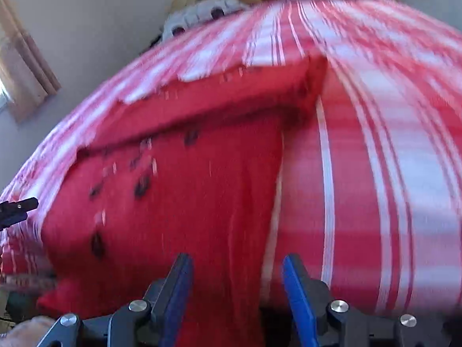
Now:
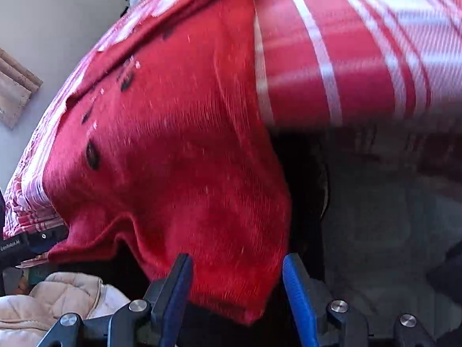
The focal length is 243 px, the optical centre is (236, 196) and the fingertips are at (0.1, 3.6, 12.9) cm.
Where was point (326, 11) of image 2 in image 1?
[349, 194]
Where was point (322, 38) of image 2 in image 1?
[334, 235]
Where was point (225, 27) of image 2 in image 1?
[248, 178]
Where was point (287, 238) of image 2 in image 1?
out of view
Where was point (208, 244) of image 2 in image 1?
out of view
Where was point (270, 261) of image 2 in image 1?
out of view
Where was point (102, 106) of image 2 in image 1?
[113, 192]
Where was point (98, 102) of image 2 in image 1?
[109, 185]
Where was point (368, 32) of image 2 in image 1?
[379, 237]
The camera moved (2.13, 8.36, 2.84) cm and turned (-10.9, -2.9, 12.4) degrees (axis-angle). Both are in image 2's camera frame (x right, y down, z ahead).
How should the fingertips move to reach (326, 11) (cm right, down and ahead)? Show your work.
Match in image 1: (349, 194)
Lens distortion: too large to triangulate
Depth by eye ≈ 13.0 cm
Right of the camera ≈ 6.6 cm
Down from the camera ≈ -13.5 cm
From the fingertips = (right, down, depth) - fingertips = (6.6, -13.5, 13.0) - (0.1, 3.6, 12.9) = (6.5, -17.1, 0.1) cm
Is that point where the fingertips would close? no
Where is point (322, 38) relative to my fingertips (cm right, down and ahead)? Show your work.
Match in image 1: (334, 235)
Lens distortion: too large to triangulate
Depth by eye ≈ 12.7 cm
Right of the camera ≈ 5.6 cm
Down from the camera ≈ -10.3 cm
From the fingertips = (right, down, depth) - fingertips = (5.6, -10.3, 12.7) - (0.1, 3.6, 12.9) = (5.5, -13.9, -0.2) cm
Is that point where the fingertips would close? no
